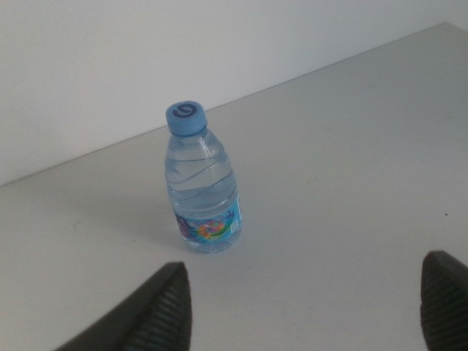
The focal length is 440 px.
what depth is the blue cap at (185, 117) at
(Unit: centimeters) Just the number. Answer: 36.6
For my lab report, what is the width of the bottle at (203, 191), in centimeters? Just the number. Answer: 6.1
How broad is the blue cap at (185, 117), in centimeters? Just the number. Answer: 3.1
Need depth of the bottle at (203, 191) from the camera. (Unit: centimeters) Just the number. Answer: 40.3
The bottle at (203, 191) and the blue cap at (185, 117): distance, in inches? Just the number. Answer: 2.9
